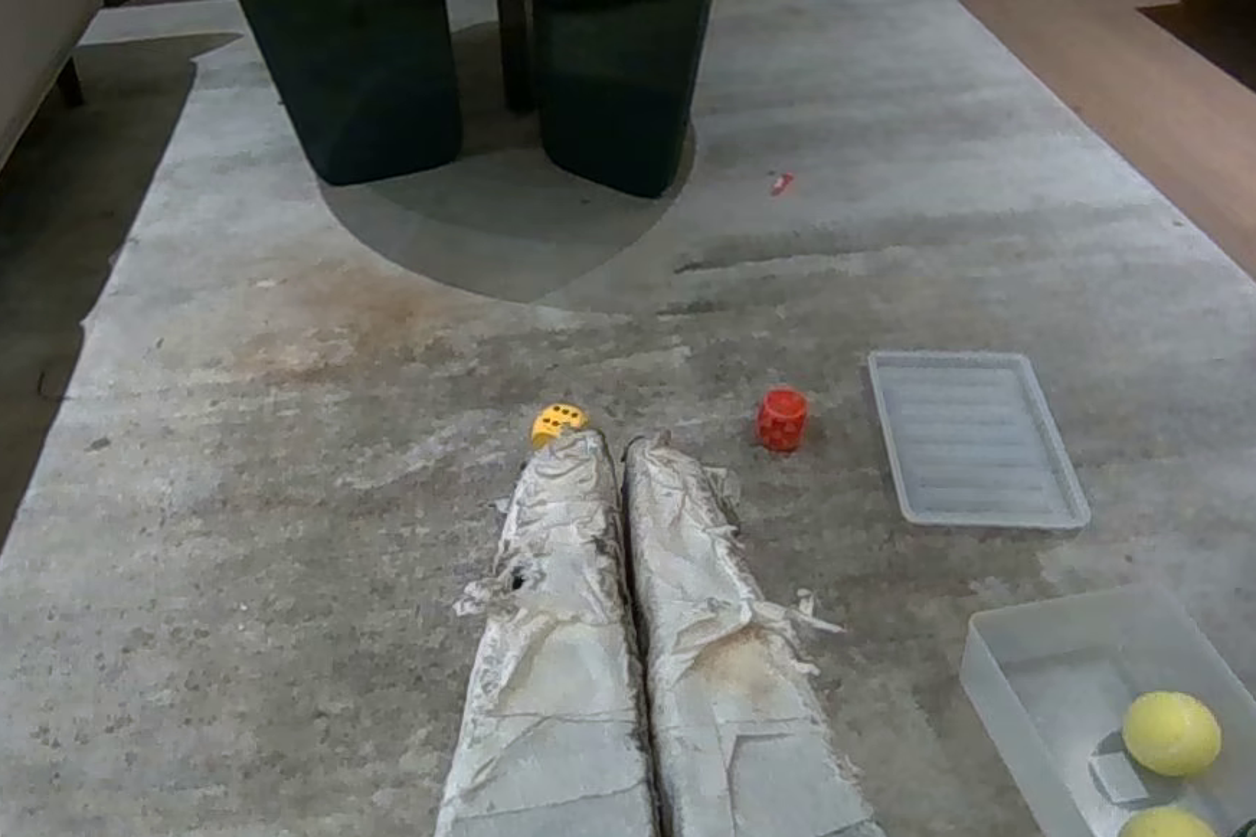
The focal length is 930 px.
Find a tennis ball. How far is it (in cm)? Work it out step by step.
Location: (1170, 725)
Opposite edges: (1171, 692), (1171, 775)
Size in the image = 775 - 692 = 83 px
True size ≈ 6.5 cm
Distance from the camera = focal length * true size / size in the image = 930 * 6.5 / 83 = 72.8 cm
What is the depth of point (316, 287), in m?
1.28
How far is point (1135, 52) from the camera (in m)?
1.64
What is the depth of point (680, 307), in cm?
119.9
